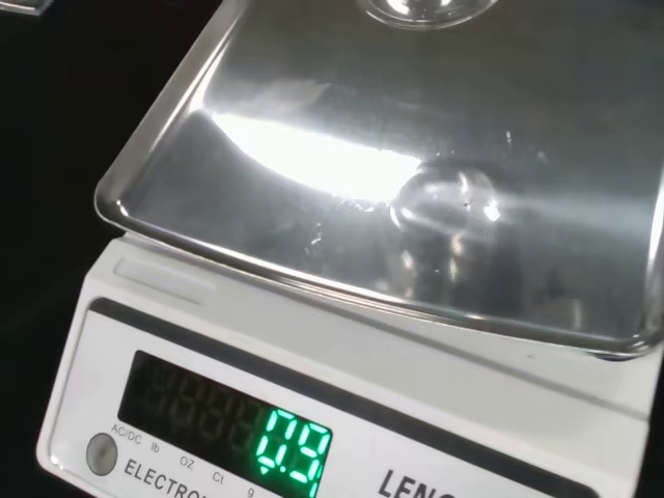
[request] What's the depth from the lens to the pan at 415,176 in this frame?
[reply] 21 cm
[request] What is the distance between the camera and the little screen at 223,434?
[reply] 21 cm
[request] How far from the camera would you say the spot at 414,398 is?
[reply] 19 cm
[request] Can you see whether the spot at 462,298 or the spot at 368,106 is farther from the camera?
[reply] the spot at 368,106
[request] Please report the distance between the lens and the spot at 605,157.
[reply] 20 cm
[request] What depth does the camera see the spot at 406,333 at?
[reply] 20 cm
